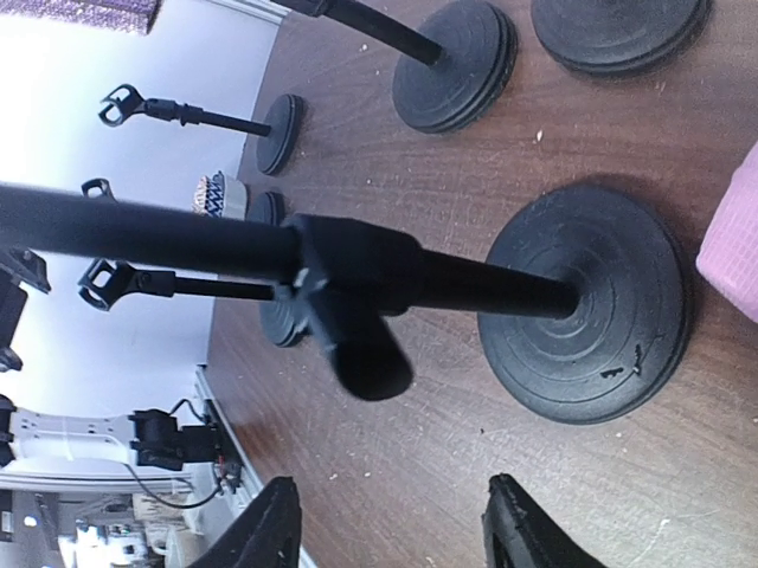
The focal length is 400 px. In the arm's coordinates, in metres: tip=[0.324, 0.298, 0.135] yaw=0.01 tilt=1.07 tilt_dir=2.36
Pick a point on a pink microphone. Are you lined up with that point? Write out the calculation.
Pink microphone: at (727, 259)
Going straight down, the gripper lands at: (591, 433)
Gap right in the image: about 0.076 m
Gap up in the image: about 0.058 m
Image right, in the arm's axes = (cos(yaw), sin(yaw)) = (cos(0.01), sin(0.01)) = (1.000, 0.010)
Image up, in the arm's axes = (-sin(yaw), cos(yaw)) = (-0.010, 1.000)
Move = gap right * image right + gap up * image up = 0.076 * (1.000, 0.010) + 0.058 * (-0.010, 1.000) = (0.075, 0.059) m
New position = tip + move = (0.324, 0.298) + (0.075, 0.059) = (0.399, 0.357) m
Length of the move = sqrt(0.075^2 + 0.059^2) = 0.095 m
Lined up (within 0.02 m)? 0.095 >= 0.02, so no
